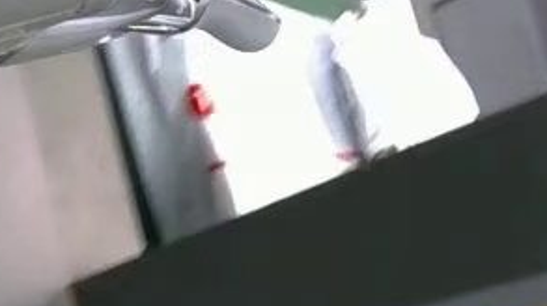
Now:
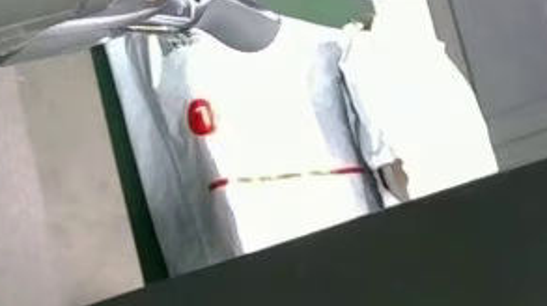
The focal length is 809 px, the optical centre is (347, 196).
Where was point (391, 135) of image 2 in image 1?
[385, 120]
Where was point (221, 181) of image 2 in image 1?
[219, 164]
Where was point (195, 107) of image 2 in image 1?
[192, 91]
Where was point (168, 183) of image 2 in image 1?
[167, 164]
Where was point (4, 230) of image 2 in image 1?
[7, 202]
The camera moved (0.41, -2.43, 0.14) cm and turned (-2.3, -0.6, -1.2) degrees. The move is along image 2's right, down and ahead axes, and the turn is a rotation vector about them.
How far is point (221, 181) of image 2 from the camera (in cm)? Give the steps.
Same point in image 1: (219, 164)
Lens distortion: small
Without the rotation = (219, 164) rotated by (2.3, 0.6, 1.2) degrees = (228, 129)
Parallax in y = 129 - 181 = -52 px
Pixels from centre = 129 - 196 = -67 px
Depth = (focal length · move down - pixels from centre · move ahead) / parallax = (809 · (-2.43) - (-67) · 0.14) / (-52) = (-1965.87 - (-9.38)) / (-52) = -1956.49 / (-52) = 37.6 cm
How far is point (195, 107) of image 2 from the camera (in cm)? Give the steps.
Same point in image 1: (192, 91)
Lens distortion: small
Without the rotation = (192, 91) rotated by (2.3, 0.6, 1.2) degrees = (202, 55)
Parallax in y = 55 - 107 = -52 px
Pixels from centre = 55 - 196 = -141 px
Depth = (focal length · move down - pixels from centre · move ahead) / parallax = (809 · (-2.43) - (-141) · 0.14) / (-52) = (-1965.87 - (-19.74)) / (-52) = -1946.13 / (-52) = 37.4 cm
